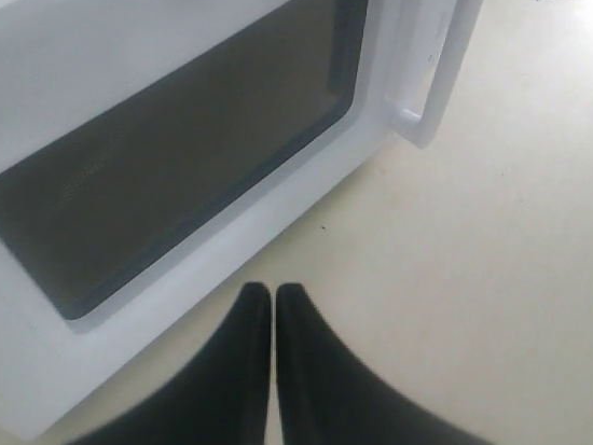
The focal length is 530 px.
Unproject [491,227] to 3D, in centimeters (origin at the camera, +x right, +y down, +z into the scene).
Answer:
(15.2, 0.4, 42.3)

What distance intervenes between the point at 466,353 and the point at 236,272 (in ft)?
0.560

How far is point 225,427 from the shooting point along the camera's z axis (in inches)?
2.42

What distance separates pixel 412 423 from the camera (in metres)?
0.063

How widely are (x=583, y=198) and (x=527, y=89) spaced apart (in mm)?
130

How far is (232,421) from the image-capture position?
63 millimetres

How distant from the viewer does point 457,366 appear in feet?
1.184

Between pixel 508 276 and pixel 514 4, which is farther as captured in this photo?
pixel 514 4

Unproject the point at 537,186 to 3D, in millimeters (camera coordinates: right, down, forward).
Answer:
(197, -29, 445)

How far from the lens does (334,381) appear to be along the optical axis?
0.246 ft

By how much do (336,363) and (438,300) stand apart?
0.323 m

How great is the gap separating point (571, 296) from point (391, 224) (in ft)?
0.440

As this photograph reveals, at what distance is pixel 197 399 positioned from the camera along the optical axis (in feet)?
0.228

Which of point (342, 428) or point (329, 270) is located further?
point (329, 270)

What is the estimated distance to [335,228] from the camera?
424mm

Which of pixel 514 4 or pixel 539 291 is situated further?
pixel 514 4

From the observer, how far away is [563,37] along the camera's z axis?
0.556 metres

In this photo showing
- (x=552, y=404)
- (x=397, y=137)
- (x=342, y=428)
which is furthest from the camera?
(x=397, y=137)

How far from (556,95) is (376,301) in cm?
28.1

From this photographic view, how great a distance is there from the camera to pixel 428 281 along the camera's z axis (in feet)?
1.301

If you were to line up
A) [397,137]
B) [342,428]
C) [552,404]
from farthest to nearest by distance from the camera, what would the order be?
1. [397,137]
2. [552,404]
3. [342,428]

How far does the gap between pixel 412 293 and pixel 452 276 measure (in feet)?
0.111

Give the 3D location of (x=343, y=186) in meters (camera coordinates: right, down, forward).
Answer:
(0.039, -0.030, 0.447)
